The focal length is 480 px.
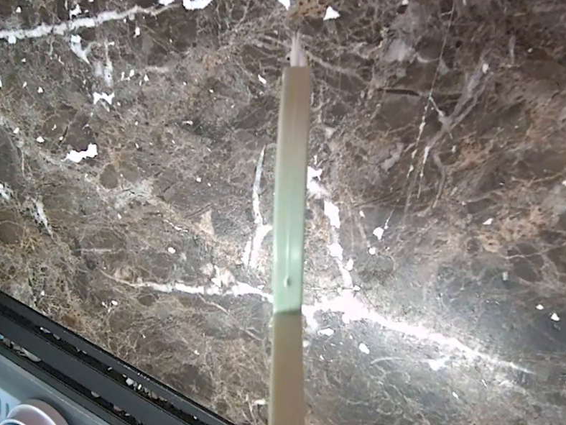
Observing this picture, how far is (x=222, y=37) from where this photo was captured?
0.293m

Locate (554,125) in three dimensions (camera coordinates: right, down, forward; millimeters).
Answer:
(125, -37, 227)

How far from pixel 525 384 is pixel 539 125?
123mm

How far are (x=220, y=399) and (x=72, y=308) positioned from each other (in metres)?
0.145

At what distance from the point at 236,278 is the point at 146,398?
13.3cm

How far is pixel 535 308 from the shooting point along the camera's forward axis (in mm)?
240

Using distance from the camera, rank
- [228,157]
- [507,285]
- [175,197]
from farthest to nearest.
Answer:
[175,197], [228,157], [507,285]

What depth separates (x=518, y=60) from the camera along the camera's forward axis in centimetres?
22.9

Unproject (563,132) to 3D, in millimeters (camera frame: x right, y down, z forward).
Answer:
(129, -33, 225)

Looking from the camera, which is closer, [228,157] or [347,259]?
[347,259]

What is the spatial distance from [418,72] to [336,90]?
0.143 feet

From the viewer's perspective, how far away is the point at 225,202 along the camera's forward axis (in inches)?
12.19

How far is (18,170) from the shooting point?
0.387 metres

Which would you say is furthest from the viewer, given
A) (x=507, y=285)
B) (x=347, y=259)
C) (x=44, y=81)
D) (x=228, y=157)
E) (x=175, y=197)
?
(x=44, y=81)

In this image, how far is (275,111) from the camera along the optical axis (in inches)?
11.23

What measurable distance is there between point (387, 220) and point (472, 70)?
3.19 inches

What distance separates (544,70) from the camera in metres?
0.225

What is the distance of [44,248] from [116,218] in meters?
0.085

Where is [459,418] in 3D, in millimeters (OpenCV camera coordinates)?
(98, 108, 264)

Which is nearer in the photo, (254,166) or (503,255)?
(503,255)

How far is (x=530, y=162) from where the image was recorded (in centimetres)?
23.3

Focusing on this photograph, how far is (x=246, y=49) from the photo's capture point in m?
0.287

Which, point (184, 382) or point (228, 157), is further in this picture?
point (184, 382)
